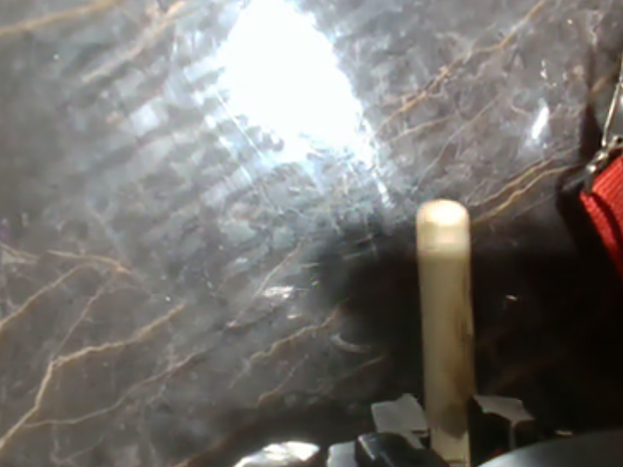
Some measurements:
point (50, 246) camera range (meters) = 0.231
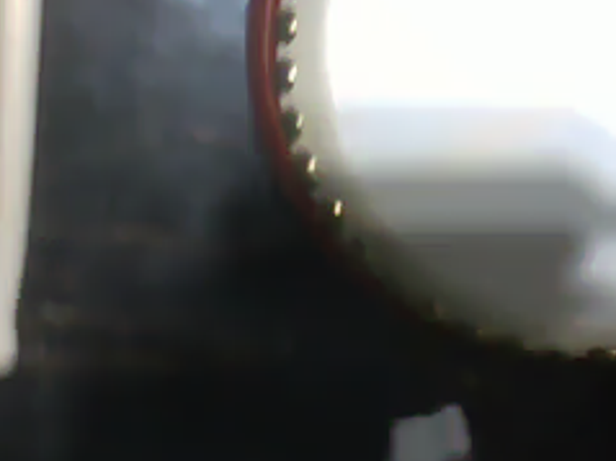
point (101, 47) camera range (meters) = 0.401
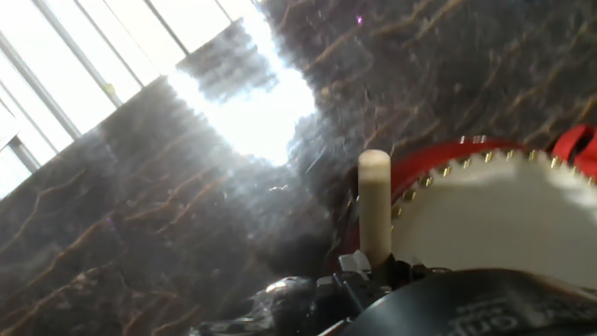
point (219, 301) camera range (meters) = 0.358
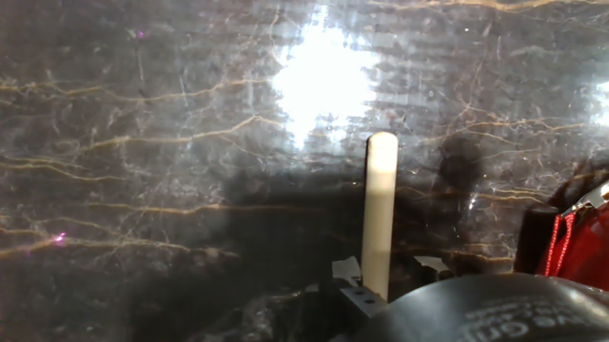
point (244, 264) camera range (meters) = 0.234
